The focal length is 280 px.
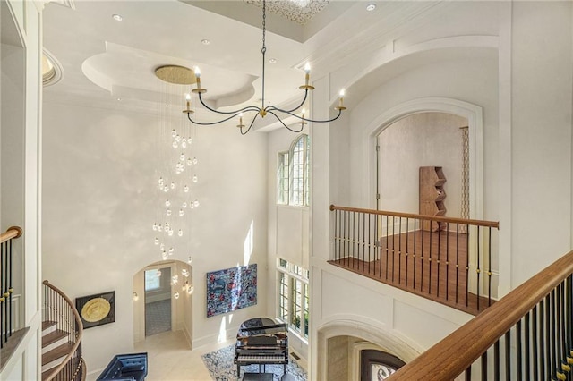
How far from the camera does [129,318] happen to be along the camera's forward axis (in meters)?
6.87

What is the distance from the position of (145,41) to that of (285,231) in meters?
5.66

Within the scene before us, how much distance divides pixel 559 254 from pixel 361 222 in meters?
2.52

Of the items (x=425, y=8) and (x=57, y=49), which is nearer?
(x=425, y=8)

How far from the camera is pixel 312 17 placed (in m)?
3.61

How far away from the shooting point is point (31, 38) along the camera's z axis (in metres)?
2.35

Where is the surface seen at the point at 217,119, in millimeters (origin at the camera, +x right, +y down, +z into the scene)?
(-1822, -1869, 7480)

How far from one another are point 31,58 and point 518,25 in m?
4.05

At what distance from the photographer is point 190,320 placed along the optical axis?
7867 millimetres

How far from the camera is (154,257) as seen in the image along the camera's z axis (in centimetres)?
715

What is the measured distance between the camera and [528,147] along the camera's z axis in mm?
2324

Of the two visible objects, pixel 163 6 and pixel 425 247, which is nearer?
pixel 163 6

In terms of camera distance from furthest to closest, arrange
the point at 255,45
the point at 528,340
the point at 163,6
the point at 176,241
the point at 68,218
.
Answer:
the point at 176,241 → the point at 68,218 → the point at 255,45 → the point at 163,6 → the point at 528,340

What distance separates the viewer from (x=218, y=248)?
8.02 m

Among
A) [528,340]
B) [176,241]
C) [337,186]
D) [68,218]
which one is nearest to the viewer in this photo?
[528,340]

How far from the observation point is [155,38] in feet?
11.4

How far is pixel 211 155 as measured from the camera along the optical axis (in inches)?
309

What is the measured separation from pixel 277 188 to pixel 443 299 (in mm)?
5978

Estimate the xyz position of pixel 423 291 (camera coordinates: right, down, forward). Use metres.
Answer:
(1.54, 1.13, 3.18)

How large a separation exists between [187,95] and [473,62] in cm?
305

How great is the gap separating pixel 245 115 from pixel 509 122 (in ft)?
21.0

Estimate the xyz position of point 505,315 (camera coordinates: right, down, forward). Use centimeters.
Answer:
(78, 44, 101)

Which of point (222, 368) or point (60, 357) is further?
point (222, 368)
